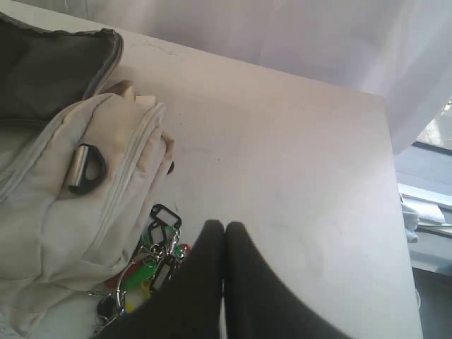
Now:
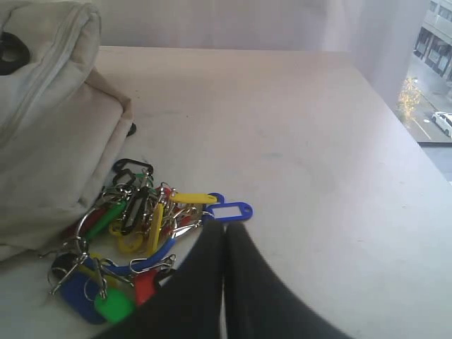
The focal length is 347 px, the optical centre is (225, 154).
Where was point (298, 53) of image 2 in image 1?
[338, 90]
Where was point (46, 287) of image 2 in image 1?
[92, 324]
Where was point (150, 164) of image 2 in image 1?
[179, 217]
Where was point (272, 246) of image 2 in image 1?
hidden
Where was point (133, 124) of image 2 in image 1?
[172, 163]
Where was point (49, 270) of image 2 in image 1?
[95, 309]
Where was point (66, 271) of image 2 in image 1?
[108, 319]
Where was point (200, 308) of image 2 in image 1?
on the gripper
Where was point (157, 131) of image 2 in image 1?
[190, 174]
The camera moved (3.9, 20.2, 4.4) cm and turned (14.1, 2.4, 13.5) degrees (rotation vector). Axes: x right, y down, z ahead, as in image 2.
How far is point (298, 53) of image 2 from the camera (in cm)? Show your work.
Same point in image 1: (338, 90)
Lens distortion: small
With the camera's turn undone = (338, 90) rotated by (-14.1, -2.4, -13.5) degrees = (312, 154)
Shift in y = 154 - 53 = 101 px
Pixels from centre = 154 - 154 = 0 px
Depth = (focal length * move down - pixels from centre * move ahead) / shift = (347 * 20.2 - 0 * 4.4) / 101 = (7009.4 - 0) / 101 = 7009.4 / 101 = 69.4 cm
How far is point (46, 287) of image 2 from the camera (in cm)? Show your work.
Same point in image 1: (92, 324)
Lens distortion: small
With the camera's turn undone = (92, 324) rotated by (-14.1, -2.4, -13.5) degrees = (112, 488)
Shift in y = 488 - 287 = 201 px
Pixels from centre = 488 - 154 = 334 px
Depth = (focal length * move down - pixels from centre * move ahead) / shift = (347 * 20.2 - 334 * 4.4) / 201 = (7009.4 - 1469.6) / 201 = 5539.8 / 201 = 27.6 cm
